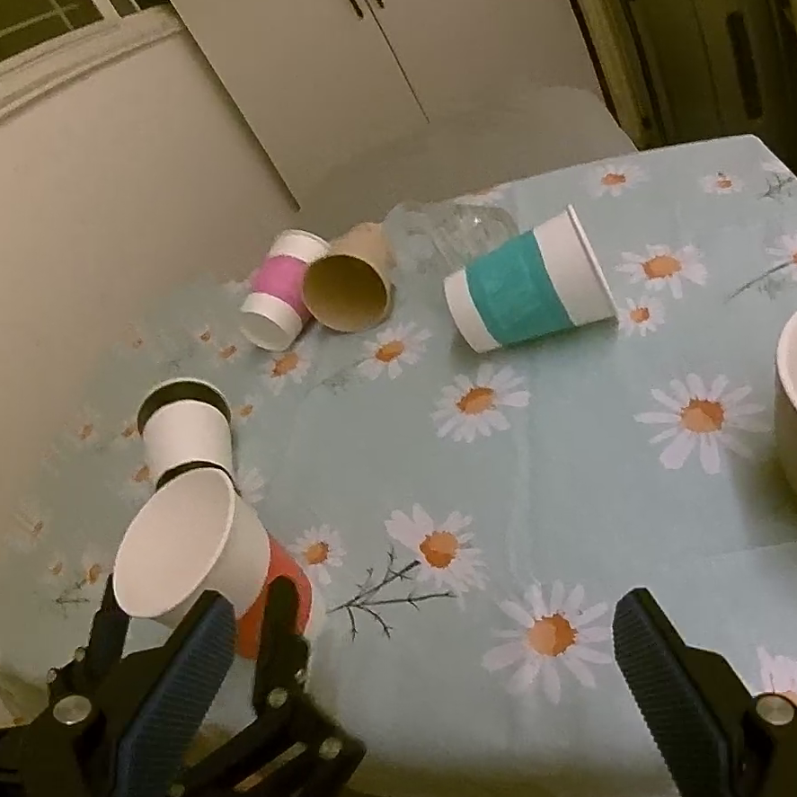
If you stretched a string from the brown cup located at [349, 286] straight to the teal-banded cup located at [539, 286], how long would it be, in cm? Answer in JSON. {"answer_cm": 19.0}
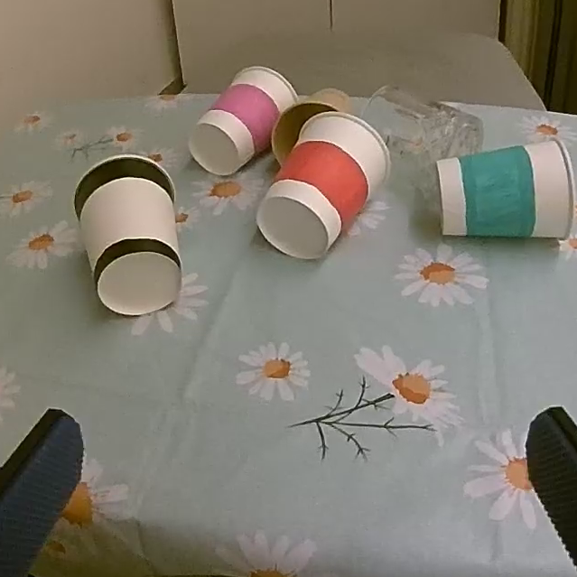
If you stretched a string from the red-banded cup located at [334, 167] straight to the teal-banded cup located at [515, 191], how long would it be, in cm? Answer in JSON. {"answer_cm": 12.1}
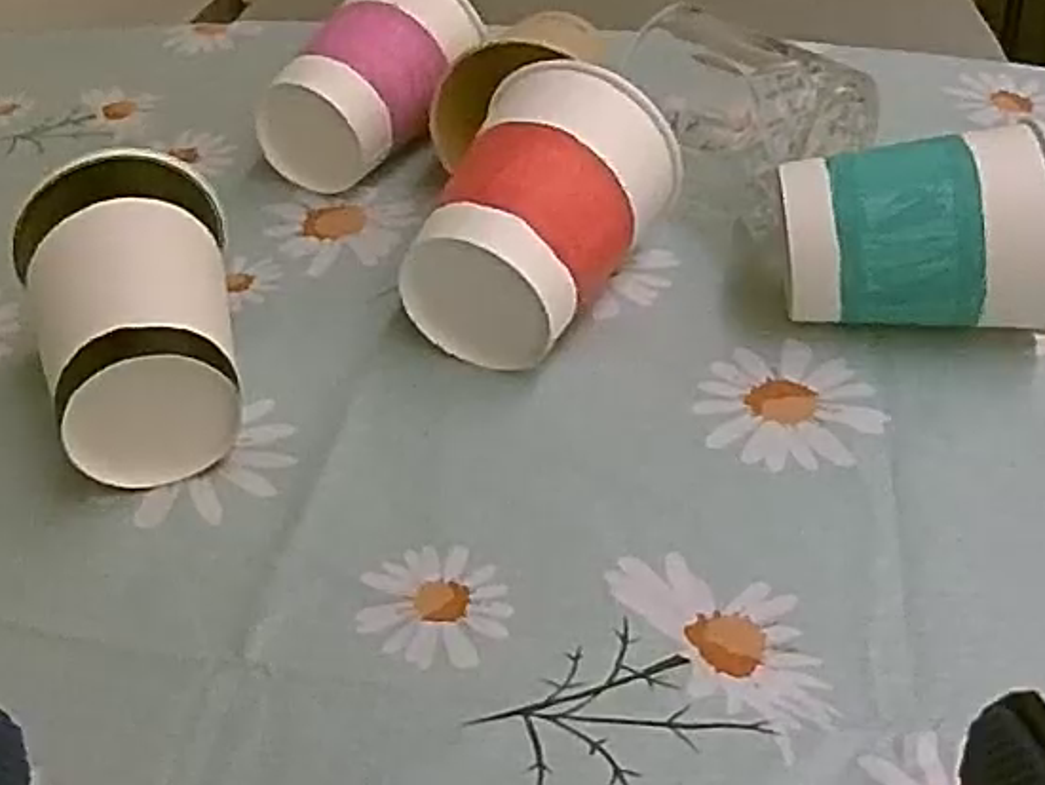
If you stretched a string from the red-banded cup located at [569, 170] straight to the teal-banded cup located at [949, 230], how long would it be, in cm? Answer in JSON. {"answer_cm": 12.2}
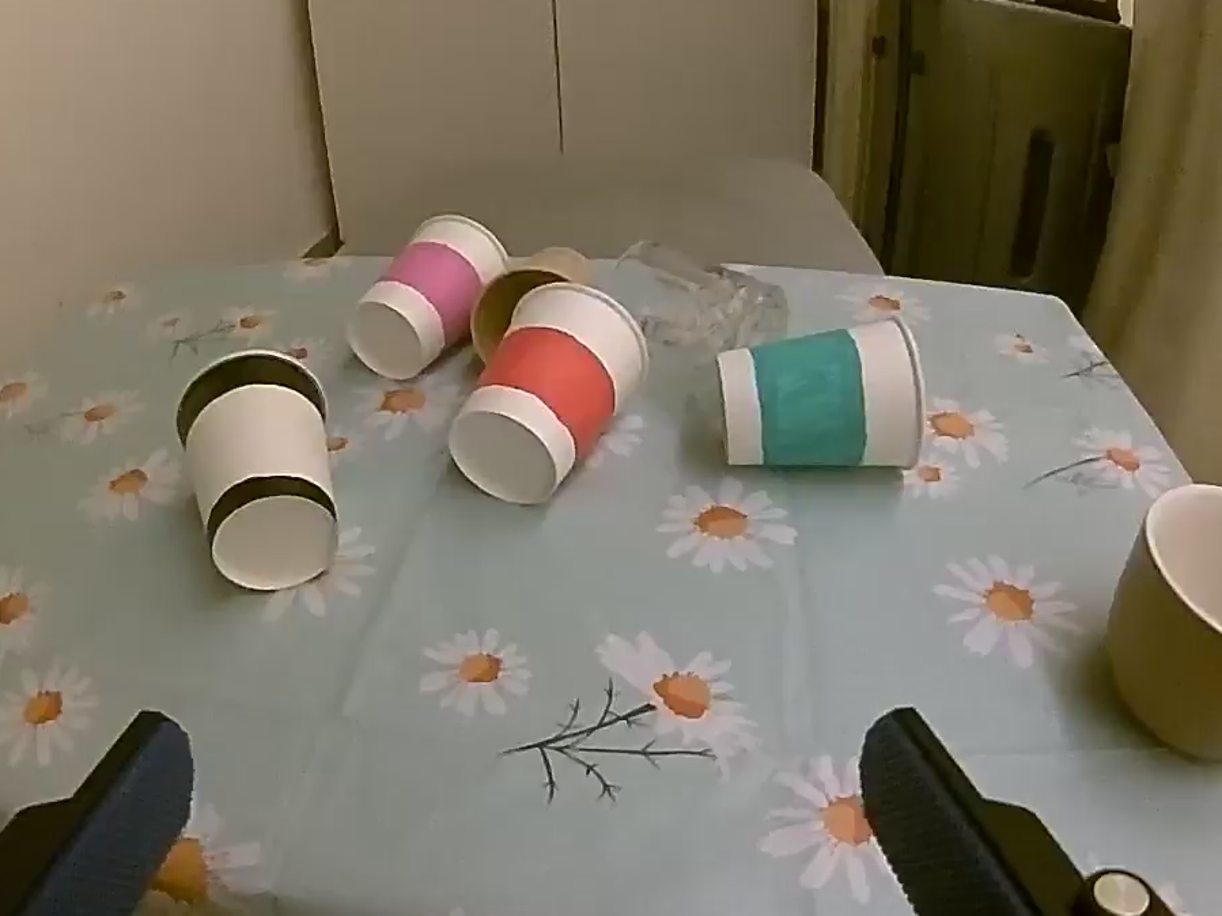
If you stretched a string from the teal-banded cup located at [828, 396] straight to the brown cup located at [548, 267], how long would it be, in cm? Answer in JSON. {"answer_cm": 16.7}
